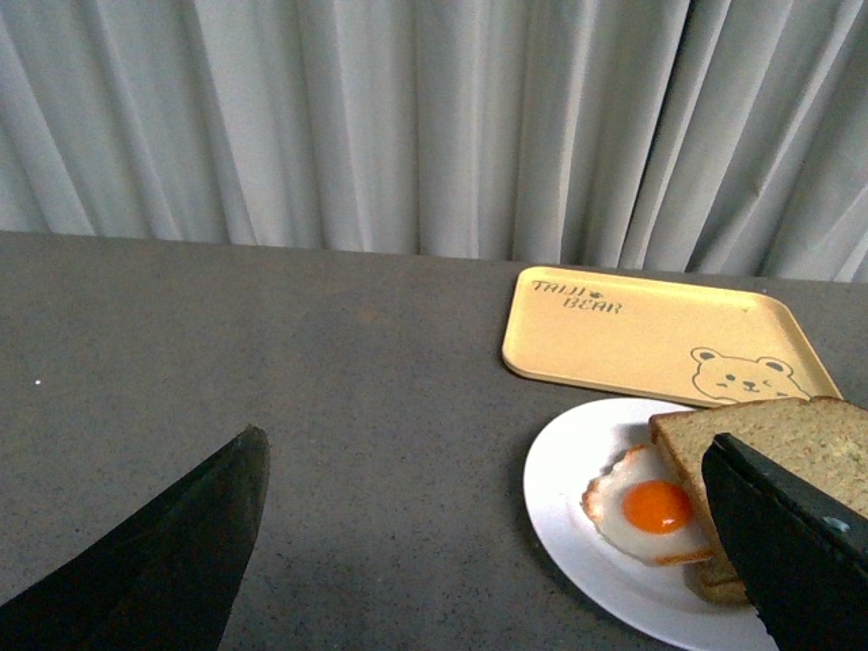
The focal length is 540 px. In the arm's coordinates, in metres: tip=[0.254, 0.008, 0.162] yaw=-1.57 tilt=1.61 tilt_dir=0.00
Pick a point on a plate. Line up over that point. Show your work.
Plate: pixel (577, 509)
Spot straight below the gripper: below the picture
Error right in the picture ≈ 0.100 m
Error up in the picture ≈ 0.197 m
Picture right, in the arm's axes = (cos(yaw), sin(yaw)) = (cos(-1.57), sin(-1.57)) = (0.001, -1.000)
Picture up, in the arm's axes = (-sin(yaw), cos(yaw)) = (1.000, 0.001)
Move = error right · picture right + error up · picture up = 0.100 · (0.001, -1.000) + 0.197 · (1.000, 0.001) = (0.197, -0.100) m
Goal = tip + move = (0.254, 0.008) + (0.197, -0.100) = (0.451, -0.092) m
Length of the move = √(0.197² + (-0.100)²) = 0.221 m
Lined up before moving (within 0.02 m)? 0.221 ≥ 0.02, so no
